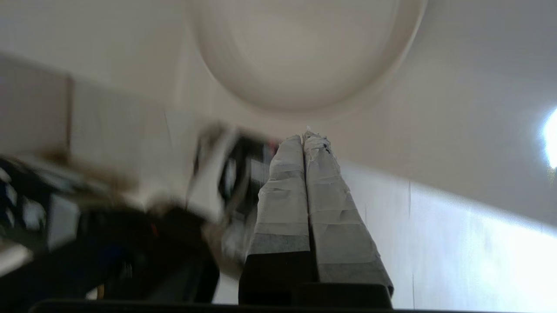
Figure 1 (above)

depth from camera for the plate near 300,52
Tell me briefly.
Looks like 0.253m.
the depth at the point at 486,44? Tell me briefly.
About 0.215m from the camera.
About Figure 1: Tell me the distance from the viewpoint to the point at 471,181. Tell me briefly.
It's about 0.242m away.
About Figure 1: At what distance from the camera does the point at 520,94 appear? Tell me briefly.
Close to 0.217m.
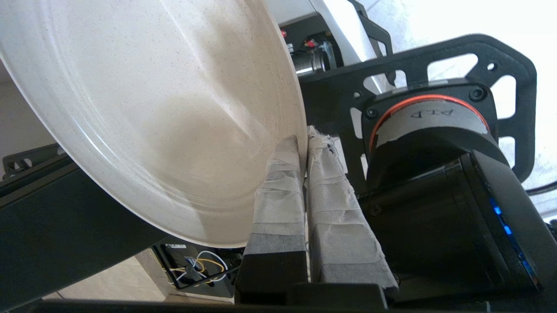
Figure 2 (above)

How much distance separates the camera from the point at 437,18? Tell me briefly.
0.885m or so.
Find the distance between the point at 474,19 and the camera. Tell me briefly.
0.855m.
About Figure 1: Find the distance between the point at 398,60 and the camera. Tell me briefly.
Depth: 0.234m.
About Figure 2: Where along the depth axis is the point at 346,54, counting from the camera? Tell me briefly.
It's roughly 0.799m from the lens.
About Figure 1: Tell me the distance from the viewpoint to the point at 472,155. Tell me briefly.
Approximately 0.237m.
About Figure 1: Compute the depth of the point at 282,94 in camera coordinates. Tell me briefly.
Approximately 0.268m.
